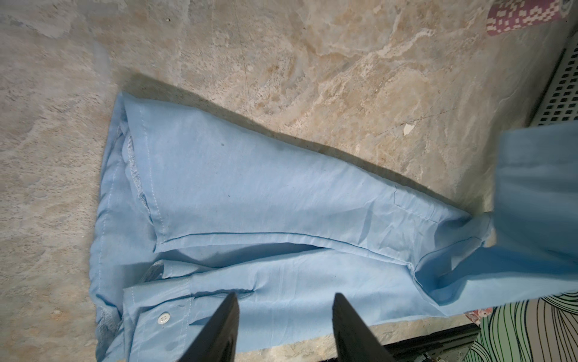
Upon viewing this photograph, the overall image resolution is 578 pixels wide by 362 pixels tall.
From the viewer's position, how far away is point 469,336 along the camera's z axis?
61.0 centimetres

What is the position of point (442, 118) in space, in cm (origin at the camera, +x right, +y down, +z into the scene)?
(24.0, -9.6, 30.6)

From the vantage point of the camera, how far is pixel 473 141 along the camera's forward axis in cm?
35.1

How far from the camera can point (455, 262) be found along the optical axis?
13.12 inches

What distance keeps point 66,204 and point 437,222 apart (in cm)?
46.8

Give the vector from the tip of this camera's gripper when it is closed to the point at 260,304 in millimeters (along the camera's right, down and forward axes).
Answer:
(-30, 94, 170)

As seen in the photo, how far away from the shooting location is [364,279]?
1.061ft

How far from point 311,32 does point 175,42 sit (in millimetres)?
126

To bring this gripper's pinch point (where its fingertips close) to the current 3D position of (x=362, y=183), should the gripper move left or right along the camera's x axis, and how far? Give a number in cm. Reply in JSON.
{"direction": "right", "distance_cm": 10.0}

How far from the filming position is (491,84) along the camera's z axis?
12.78 inches

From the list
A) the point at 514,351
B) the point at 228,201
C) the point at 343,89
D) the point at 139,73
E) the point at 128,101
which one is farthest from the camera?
the point at 514,351

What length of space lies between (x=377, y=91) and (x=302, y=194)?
0.15 meters

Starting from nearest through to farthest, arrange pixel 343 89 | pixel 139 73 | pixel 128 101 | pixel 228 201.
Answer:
pixel 128 101 < pixel 139 73 < pixel 228 201 < pixel 343 89

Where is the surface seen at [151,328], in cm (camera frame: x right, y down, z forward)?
(-13.4, 13.4, 20.3)

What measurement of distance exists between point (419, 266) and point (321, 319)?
17.5cm

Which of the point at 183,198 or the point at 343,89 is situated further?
the point at 343,89

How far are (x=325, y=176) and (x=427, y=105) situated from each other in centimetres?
18.9

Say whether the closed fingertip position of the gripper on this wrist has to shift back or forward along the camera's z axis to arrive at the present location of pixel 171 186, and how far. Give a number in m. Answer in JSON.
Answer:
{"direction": "forward", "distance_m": 0.088}

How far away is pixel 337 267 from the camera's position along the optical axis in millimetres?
290

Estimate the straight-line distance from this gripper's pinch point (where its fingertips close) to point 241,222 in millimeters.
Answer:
137

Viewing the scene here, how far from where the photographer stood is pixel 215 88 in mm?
185

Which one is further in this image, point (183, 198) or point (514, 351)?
point (514, 351)

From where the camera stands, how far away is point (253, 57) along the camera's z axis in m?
0.19

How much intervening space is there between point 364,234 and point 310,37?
23.2 centimetres

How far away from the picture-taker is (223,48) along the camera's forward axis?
0.18m

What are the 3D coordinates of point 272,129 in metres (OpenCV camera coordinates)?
(-0.013, -0.056, 0.215)

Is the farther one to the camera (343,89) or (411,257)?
(411,257)
